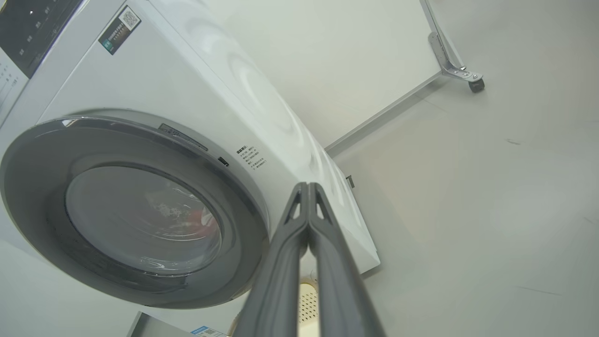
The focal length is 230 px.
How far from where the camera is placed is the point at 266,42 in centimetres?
78.2

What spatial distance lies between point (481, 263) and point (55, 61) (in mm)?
778

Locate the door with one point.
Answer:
[28,196]

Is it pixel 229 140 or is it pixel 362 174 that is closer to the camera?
pixel 229 140

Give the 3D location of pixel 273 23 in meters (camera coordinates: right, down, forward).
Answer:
(-0.084, -0.542, 0.754)

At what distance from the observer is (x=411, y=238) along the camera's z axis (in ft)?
1.87

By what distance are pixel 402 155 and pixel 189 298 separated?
2.541 feet

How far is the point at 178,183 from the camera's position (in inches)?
14.69

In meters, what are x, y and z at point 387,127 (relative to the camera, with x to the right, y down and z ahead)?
(0.387, -0.254, 0.988)

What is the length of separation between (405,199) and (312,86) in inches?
21.10

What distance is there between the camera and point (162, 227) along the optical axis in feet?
1.56

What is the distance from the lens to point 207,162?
33.4 cm

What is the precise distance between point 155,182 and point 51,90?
192 mm

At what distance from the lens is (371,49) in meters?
0.81

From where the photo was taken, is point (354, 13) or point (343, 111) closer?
point (354, 13)

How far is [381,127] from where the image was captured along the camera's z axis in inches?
40.29

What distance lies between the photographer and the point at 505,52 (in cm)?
80.3

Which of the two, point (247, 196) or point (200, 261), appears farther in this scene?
point (200, 261)
